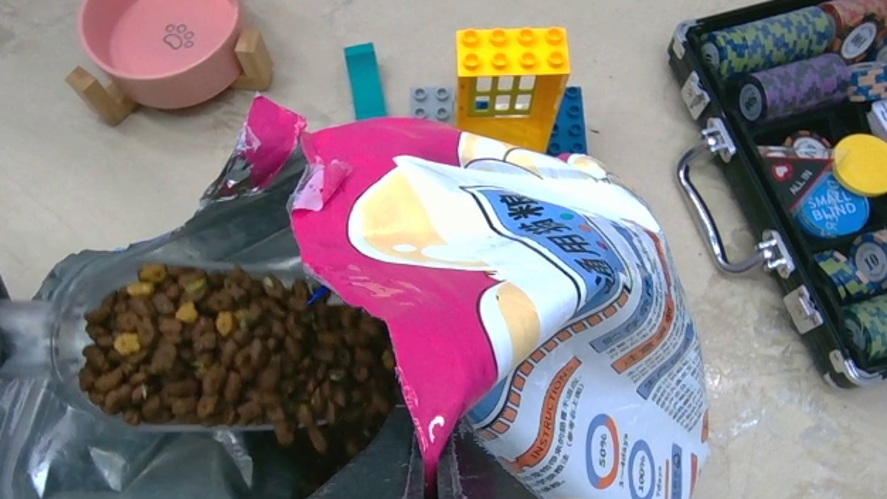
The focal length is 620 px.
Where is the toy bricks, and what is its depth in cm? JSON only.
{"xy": [512, 75], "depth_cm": 35.0}
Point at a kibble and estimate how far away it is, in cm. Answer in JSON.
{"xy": [235, 359], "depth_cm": 20.3}
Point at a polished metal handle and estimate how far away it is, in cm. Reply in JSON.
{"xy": [704, 221], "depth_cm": 45.5}
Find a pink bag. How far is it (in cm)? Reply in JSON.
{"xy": [391, 224], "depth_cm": 15.2}
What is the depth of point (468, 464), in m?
0.101
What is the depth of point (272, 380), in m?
0.203
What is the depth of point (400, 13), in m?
0.527
